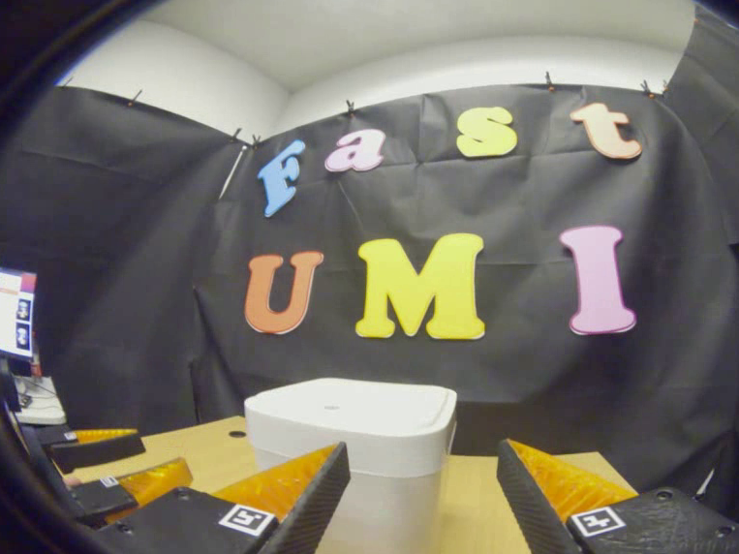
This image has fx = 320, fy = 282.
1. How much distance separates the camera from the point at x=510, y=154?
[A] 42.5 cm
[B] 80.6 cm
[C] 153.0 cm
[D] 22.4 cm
[B]
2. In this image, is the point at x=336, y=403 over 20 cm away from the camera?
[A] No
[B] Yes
[B]
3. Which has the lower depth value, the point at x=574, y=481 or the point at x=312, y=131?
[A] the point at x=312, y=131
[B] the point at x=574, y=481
[B]
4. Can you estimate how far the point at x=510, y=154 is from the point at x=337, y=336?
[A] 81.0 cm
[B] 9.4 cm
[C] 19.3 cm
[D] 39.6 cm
[A]
